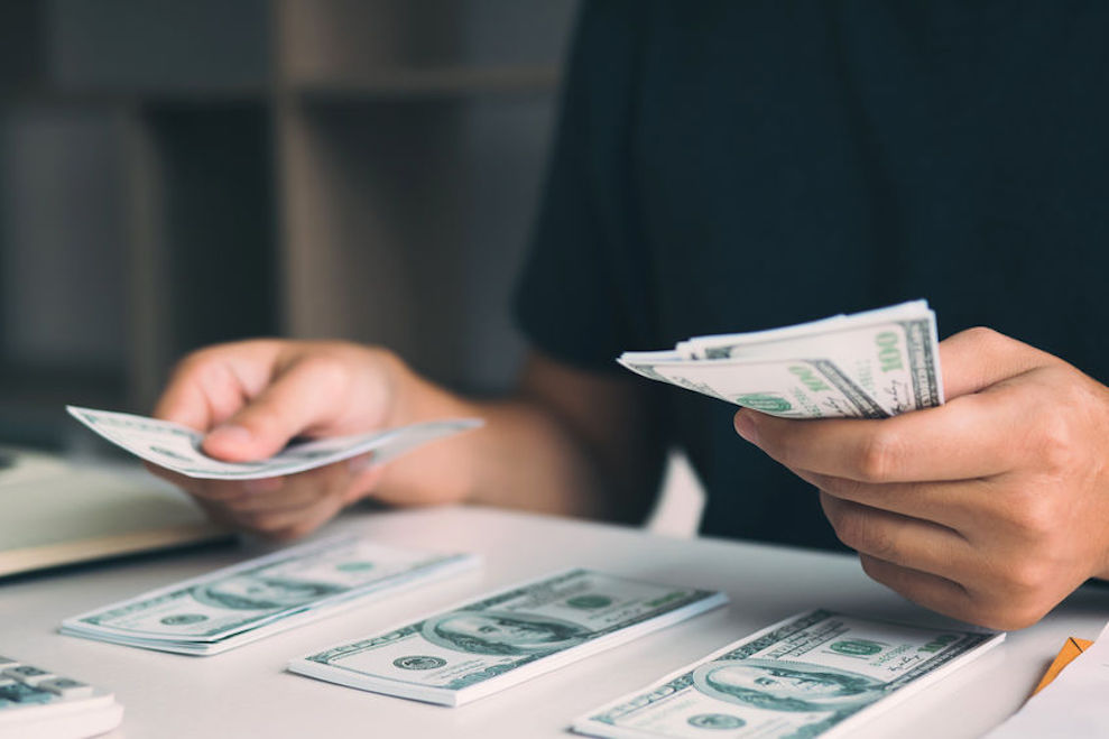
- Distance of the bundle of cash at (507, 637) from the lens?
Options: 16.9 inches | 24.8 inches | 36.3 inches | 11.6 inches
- 24.8 inches
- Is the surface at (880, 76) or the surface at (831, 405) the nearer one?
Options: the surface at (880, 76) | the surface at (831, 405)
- the surface at (831, 405)
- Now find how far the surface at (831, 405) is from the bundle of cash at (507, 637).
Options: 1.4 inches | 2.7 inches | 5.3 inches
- 5.3 inches
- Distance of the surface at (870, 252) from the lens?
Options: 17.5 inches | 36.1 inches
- 36.1 inches
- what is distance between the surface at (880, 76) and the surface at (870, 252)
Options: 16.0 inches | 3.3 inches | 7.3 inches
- 3.3 inches
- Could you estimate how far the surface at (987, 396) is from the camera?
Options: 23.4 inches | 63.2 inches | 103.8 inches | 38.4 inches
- 23.4 inches
